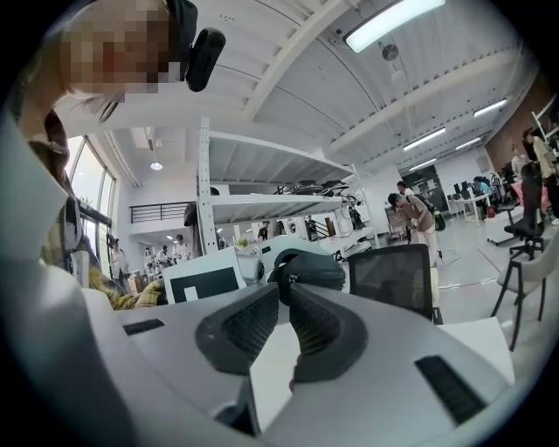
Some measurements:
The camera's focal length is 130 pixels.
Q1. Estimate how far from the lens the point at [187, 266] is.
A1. Maybe 3.8 in.

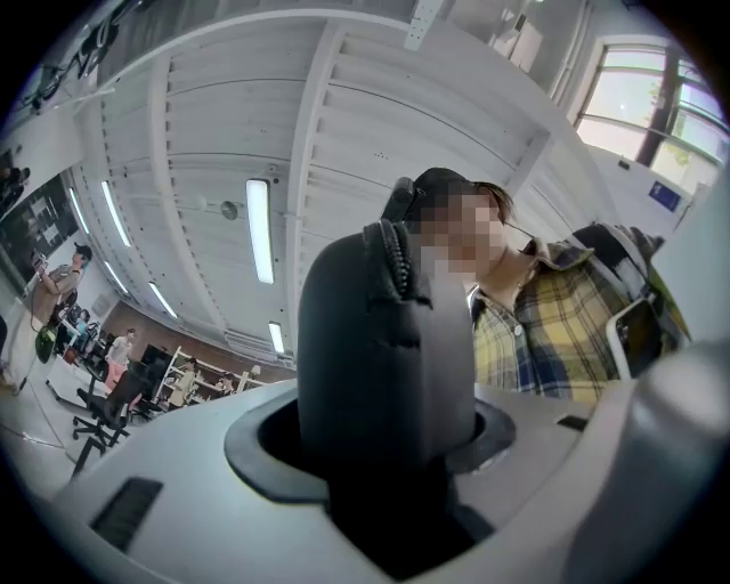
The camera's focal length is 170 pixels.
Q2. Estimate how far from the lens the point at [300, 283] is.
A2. Maybe 96.5 in.

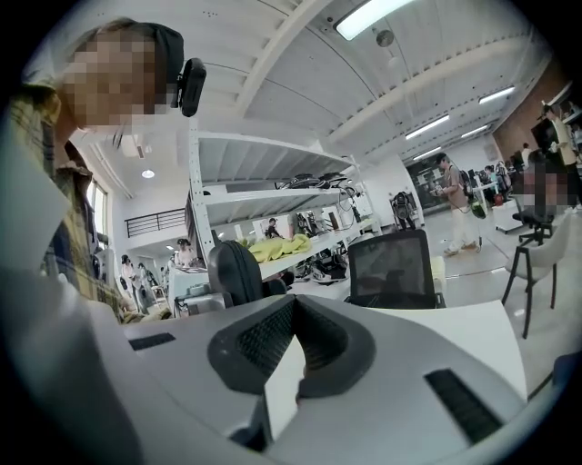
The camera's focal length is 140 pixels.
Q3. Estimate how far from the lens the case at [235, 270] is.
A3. Maybe 5.1 in.

